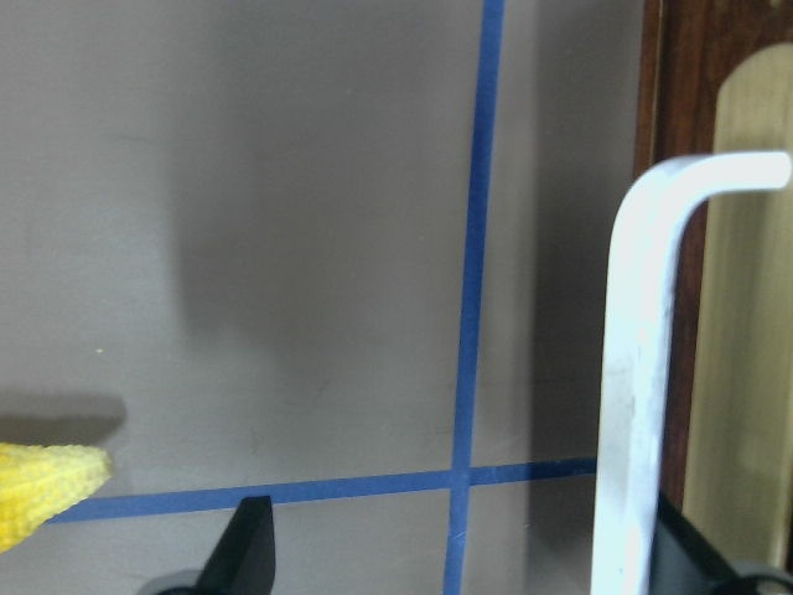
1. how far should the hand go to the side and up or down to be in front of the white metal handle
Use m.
right by 0.055 meters / up by 0.082 meters
